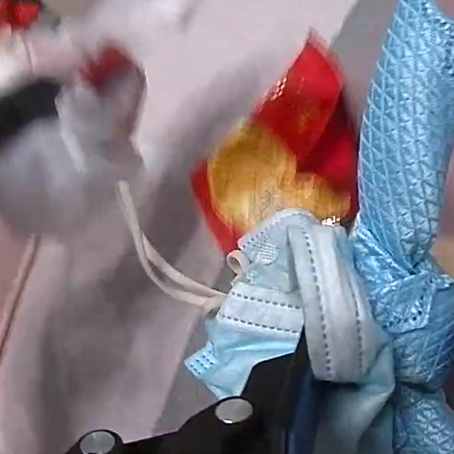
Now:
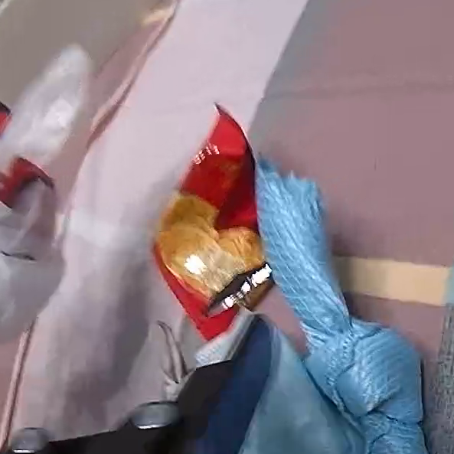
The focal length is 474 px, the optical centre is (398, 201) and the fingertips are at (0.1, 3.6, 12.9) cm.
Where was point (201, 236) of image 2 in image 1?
[261, 174]
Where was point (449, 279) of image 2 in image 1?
out of view
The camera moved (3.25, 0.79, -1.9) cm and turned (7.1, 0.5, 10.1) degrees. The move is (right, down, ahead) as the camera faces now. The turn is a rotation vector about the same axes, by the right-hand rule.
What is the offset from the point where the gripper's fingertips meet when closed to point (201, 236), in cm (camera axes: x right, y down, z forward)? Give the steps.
In image 1: (261, 174)
Lens distortion: too large to triangulate
Depth ≈ 19.3 cm
Right of the camera ≈ -8.6 cm
Down from the camera ≈ 1.5 cm
From the fingertips = (right, down, depth) − fingertips = (-8.6, 1.5, 19.3) − (0.1, 3.6, 12.9) = (-8.7, -2.1, 6.4) cm
Is that point where the fingertips would close? no
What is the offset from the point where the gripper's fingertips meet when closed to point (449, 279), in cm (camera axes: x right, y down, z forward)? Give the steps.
In image 1: out of view, so can't triangulate
Depth ≈ 17.3 cm
Right of the camera = (x − centre x) × depth ÷ focal length = (449 − 398) × 17.3 ÷ 474 = 1.9 cm
Down from the camera = (y − centre y) × depth ÷ focal length = (279 − 201) × 17.3 ÷ 474 = 2.8 cm
From the fingertips = (right, down, depth) − fingertips = (1.9, 2.8, 17.3) − (0.1, 3.6, 12.9) = (1.8, -0.8, 4.4) cm
Is that point where the fingertips would close? no
